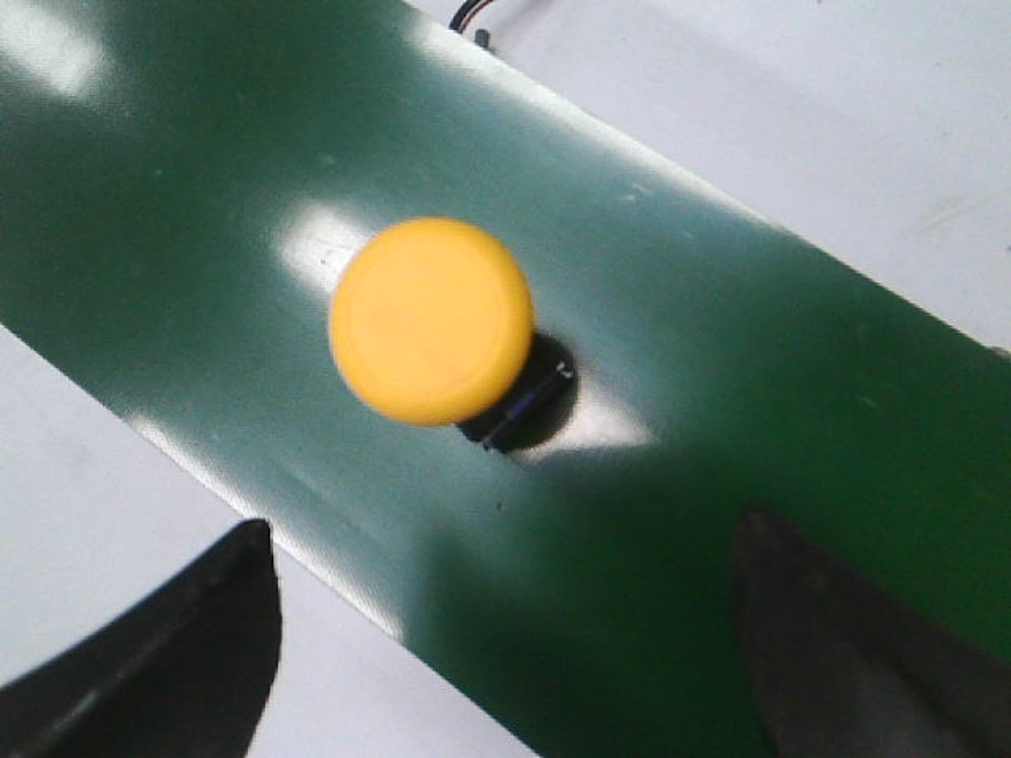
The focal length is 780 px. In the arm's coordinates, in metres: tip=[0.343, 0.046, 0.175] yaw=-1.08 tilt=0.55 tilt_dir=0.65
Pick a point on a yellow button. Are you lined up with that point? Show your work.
Yellow button: at (430, 311)
Going straight down, the gripper lands at: (550, 544)
Gap right in the picture ≈ -0.016 m
Gap up in the picture ≈ 0.044 m
Picture right, in the arm's axes = (cos(yaw), sin(yaw)) = (cos(-1.08), sin(-1.08)) = (0.471, -0.882)
Picture up, in the arm's axes = (-sin(yaw), cos(yaw)) = (0.882, 0.471)
Move = gap right * picture right + gap up * picture up = -0.016 * (0.471, -0.882) + 0.044 * (0.882, 0.471) = (0.031, 0.035) m
New position = tip + move = (0.343, 0.046) + (0.031, 0.035) = (0.374, 0.081) m
Distance to move = sqrt(0.031^2 + 0.035^2) = 0.047 m
Lined up (within 0.02 m)? 0.047 >= 0.02, so no
